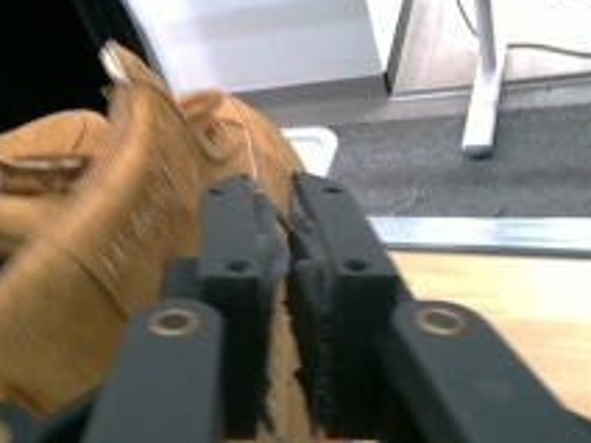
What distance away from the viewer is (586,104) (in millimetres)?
1561

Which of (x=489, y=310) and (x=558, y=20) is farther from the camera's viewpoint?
(x=558, y=20)

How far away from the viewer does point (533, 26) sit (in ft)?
6.09

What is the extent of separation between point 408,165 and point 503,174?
0.738 ft

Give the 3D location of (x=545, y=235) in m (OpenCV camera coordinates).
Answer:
(0.498, 0.026, 1.299)

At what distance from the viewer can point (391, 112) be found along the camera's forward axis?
175.4 centimetres

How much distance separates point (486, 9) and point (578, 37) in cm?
33.6

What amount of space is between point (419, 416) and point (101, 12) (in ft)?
5.52

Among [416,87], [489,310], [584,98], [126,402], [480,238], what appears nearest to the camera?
[126,402]

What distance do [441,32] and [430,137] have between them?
1.750 ft

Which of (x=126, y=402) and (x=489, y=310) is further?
(x=489, y=310)

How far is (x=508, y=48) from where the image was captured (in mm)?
1823

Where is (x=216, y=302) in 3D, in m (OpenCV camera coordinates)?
(-0.011, 0.011, 0.079)

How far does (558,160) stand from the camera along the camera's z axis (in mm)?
1451

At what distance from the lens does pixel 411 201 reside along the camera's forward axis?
1.48 metres

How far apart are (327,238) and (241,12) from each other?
1771 mm

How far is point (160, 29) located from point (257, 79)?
34.5cm

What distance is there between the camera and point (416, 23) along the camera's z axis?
81.11 inches

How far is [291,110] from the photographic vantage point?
6.277 ft

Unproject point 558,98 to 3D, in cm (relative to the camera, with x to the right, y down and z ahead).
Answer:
(65.8, -31.3, 160.5)

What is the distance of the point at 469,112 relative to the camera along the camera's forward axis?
160.7 centimetres

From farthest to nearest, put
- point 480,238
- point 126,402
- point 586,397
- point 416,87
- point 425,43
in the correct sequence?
point 425,43 > point 416,87 > point 480,238 > point 586,397 > point 126,402

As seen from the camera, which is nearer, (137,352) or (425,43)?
(137,352)
